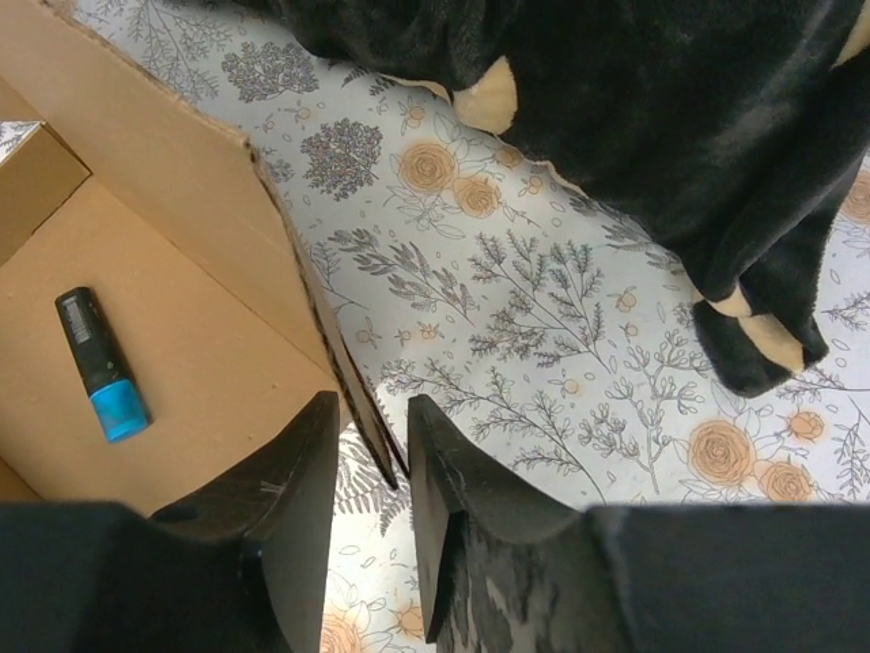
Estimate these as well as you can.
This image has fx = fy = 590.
Estimate the actual length of the blue-capped marker.
Options: 0.059 m | 0.104 m | 0.185 m | 0.033 m
0.104 m

How far away does the box sit from the point where this was shot?
Options: 1.662 m | 0.792 m | 0.377 m
0.377 m

How much distance lies between the box at (7, 431) and the blue-capped marker at (108, 381), point to point?
Options: 0.021 m | 0.081 m | 0.041 m | 0.158 m
0.081 m

